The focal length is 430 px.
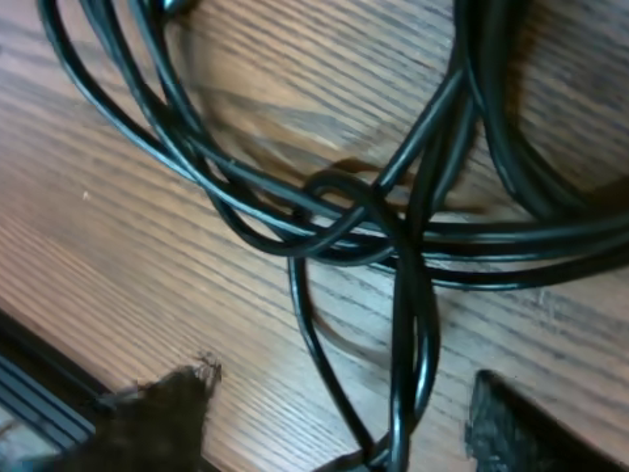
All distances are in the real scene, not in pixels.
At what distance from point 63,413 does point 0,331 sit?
6.6cm

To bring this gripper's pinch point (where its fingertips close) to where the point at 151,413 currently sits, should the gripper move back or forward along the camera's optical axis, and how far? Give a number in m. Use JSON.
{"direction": "back", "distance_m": 0.024}

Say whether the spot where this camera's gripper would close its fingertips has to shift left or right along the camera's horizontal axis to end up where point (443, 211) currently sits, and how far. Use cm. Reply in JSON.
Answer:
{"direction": "right", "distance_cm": 2.9}

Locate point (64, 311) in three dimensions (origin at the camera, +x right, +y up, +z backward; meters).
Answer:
(-0.132, -0.040, -0.234)

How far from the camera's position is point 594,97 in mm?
89

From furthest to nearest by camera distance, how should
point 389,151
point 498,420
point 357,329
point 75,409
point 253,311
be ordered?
point 75,409, point 253,311, point 357,329, point 389,151, point 498,420

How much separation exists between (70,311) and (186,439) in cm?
18.1

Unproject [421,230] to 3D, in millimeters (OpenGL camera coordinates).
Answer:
(24, 1, -94)

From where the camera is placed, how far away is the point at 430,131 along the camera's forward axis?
94 mm

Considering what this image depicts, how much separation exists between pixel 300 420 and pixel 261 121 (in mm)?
124

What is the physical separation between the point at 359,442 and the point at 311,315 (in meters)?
0.05

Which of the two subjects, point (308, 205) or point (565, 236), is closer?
point (565, 236)

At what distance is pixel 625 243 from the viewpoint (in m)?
0.08

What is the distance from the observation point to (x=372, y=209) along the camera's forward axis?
3.71 inches

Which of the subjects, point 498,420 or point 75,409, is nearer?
point 498,420

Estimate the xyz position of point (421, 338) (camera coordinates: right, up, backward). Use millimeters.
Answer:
(22, -22, -88)

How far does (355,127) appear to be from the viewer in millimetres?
118

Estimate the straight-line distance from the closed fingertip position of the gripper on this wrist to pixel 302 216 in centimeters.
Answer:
5.2

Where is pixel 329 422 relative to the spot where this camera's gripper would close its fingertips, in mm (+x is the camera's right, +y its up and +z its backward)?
(0, -42, -79)

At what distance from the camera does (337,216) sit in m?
0.11

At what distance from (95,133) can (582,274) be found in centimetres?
17.0

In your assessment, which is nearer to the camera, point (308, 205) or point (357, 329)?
point (308, 205)

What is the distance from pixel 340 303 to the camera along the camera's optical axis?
0.480 feet

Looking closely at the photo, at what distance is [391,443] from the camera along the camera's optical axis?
0.309 feet

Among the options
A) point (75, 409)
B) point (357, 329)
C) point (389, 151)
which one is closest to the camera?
point (389, 151)

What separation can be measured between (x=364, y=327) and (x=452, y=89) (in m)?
0.09

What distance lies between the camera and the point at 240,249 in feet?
0.52
